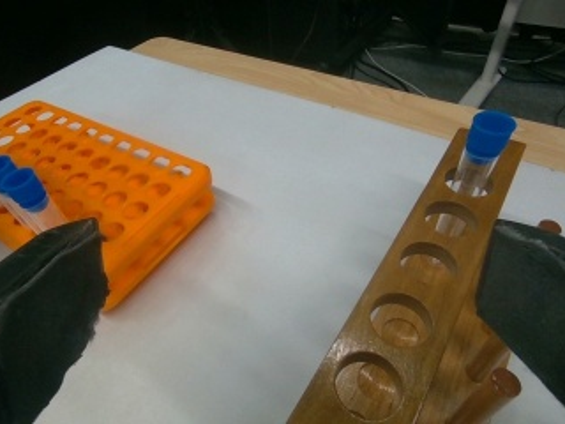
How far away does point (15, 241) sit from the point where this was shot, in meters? 0.243 meters.
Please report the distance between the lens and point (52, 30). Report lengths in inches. 40.7 inches.
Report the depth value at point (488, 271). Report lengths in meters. 0.083 meters.
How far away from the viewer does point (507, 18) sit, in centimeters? 139.0 centimeters.
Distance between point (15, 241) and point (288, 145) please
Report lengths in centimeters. 24.1 centimeters.
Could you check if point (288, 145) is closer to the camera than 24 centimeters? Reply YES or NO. NO.
